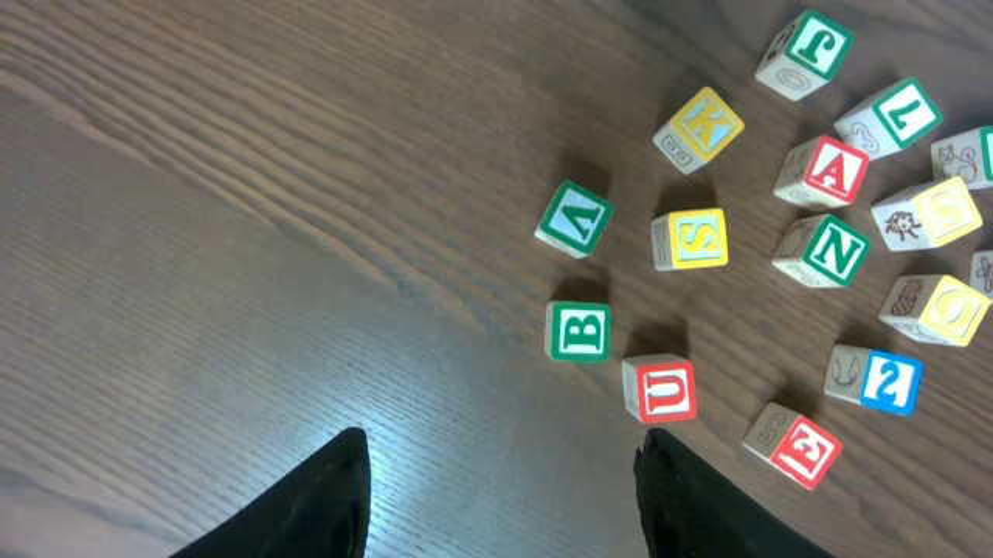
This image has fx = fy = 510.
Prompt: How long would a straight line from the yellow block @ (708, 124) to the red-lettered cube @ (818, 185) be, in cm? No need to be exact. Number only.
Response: 7

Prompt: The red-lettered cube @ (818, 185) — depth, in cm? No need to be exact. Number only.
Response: 26

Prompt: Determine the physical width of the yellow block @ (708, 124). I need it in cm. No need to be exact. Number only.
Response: 3

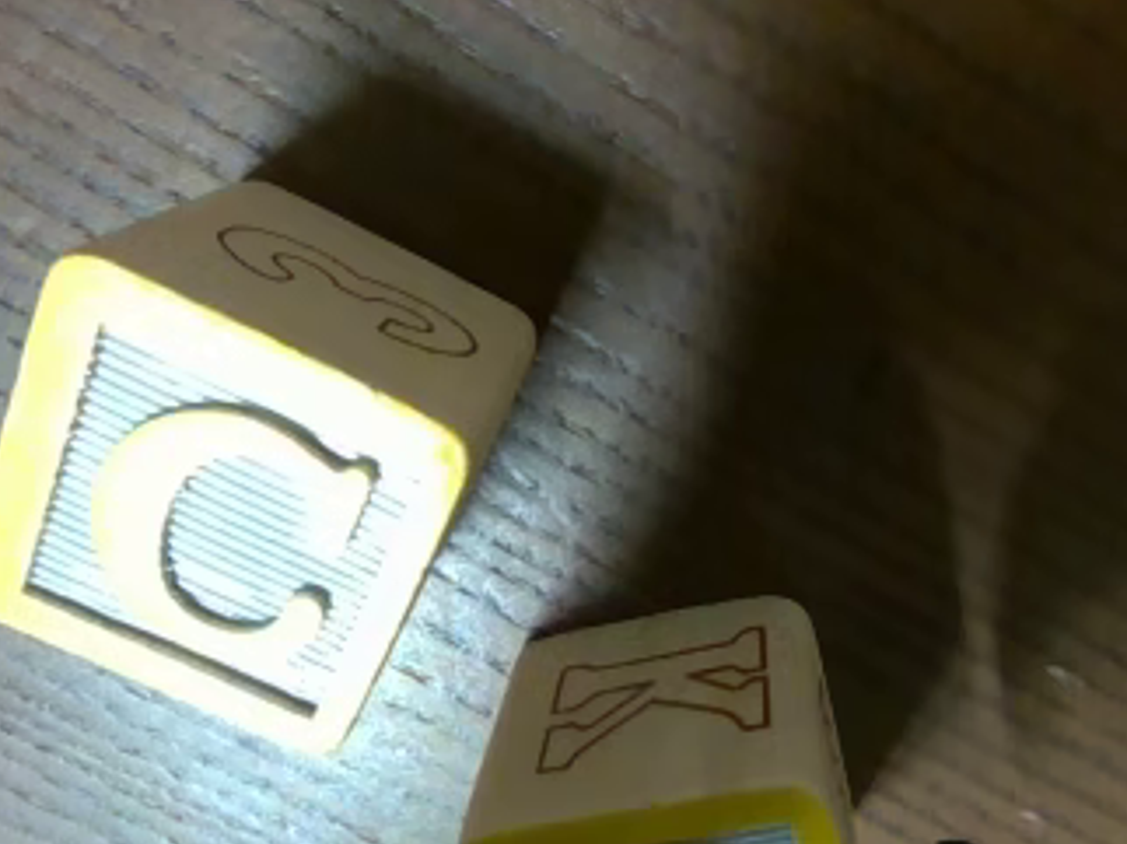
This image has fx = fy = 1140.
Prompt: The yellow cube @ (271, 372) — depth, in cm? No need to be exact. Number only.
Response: 7

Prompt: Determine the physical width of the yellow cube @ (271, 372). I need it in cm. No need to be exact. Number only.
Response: 3

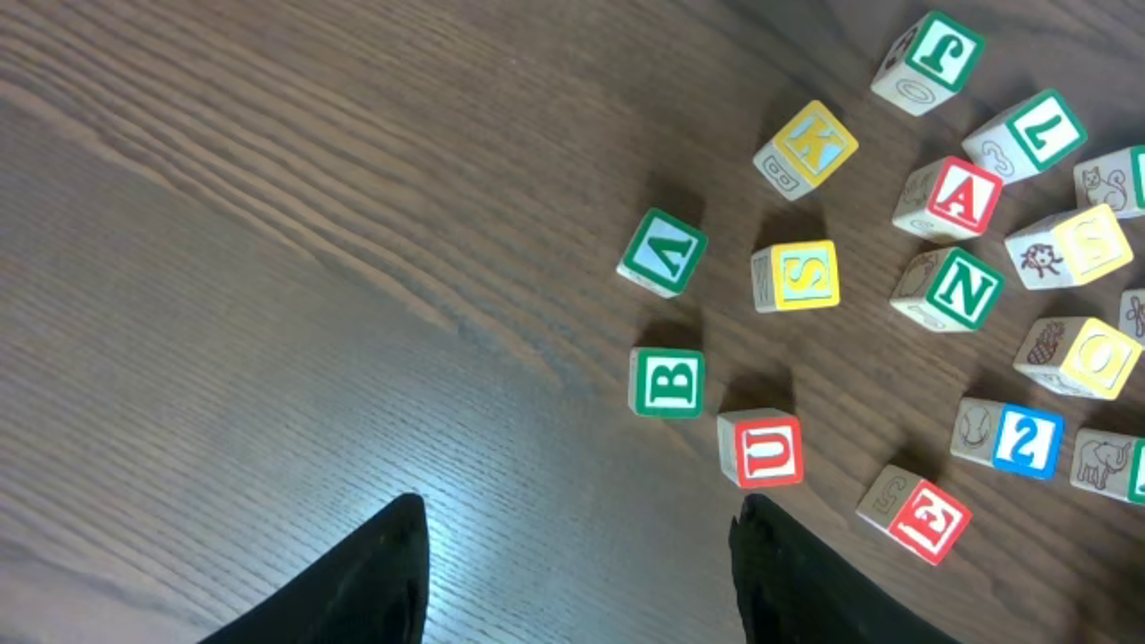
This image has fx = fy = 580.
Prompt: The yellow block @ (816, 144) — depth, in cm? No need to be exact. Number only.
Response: 26

